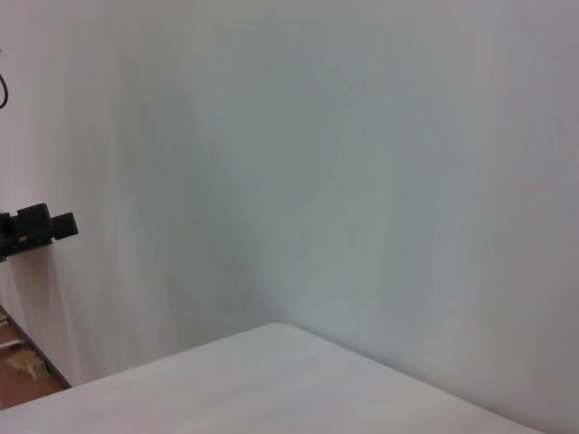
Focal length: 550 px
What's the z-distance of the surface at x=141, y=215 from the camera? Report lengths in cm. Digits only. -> 122
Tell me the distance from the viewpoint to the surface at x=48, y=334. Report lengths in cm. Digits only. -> 227
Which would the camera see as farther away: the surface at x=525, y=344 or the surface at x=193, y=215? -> surface at x=193, y=215
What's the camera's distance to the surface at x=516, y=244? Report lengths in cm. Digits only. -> 50
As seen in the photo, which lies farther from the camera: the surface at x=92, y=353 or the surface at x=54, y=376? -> surface at x=54, y=376
